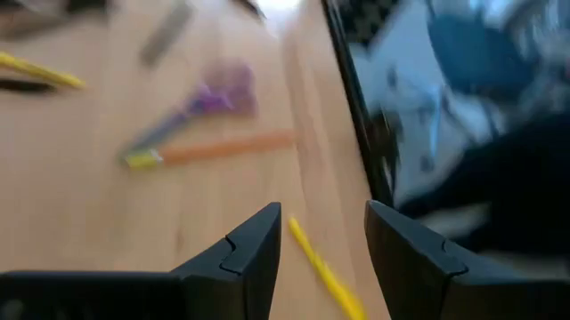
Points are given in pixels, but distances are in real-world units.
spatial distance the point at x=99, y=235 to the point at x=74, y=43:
250 mm
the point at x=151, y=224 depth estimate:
283 mm
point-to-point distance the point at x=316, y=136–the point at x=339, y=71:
149 mm
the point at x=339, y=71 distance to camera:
478 mm
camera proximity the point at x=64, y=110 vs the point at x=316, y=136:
The point at x=64, y=110
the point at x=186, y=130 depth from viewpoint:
343 mm
